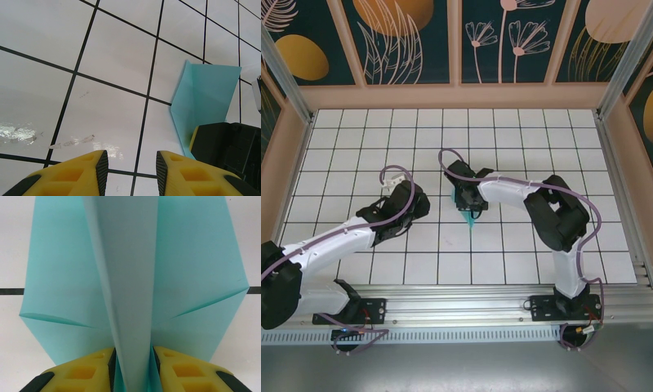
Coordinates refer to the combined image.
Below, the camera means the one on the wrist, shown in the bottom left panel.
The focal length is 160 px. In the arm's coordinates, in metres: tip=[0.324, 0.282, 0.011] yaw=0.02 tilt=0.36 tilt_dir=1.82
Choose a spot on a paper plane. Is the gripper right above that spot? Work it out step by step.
Paper plane: pixel (130, 278)
Where the gripper would land: (133, 355)
Gap right in the picture ≈ 0.000 m
Gap up in the picture ≈ 0.044 m
Picture right, in the arm's axes = (cos(yaw), sin(yaw)) = (cos(0.02), sin(0.02)) = (1.000, 0.020)
Picture up, in the arm's axes = (-sin(yaw), cos(yaw)) = (-0.020, 1.000)
Move = gap right * picture right + gap up * picture up = 0.000 * (1.000, 0.020) + 0.044 * (-0.020, 1.000) = (-0.001, 0.044) m
Target = tip + move = (0.324, 0.282) + (-0.001, 0.044) = (0.323, 0.326) m
Length of the move = sqrt((-0.001)^2 + 0.044^2) = 0.044 m
Lined up (within 0.02 m)? 0.044 >= 0.02, so no
